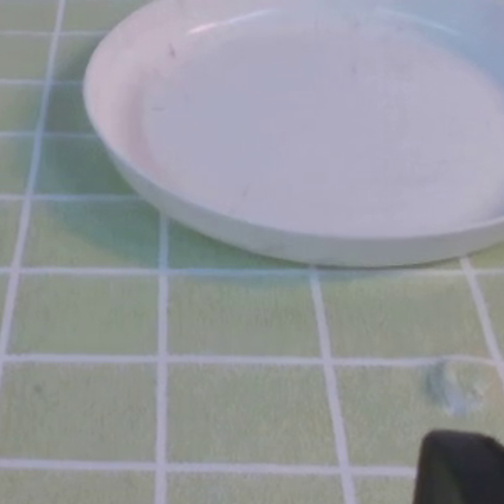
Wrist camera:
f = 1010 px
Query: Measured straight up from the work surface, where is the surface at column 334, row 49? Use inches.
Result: 0.0 inches
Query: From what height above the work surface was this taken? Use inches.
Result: 8.4 inches
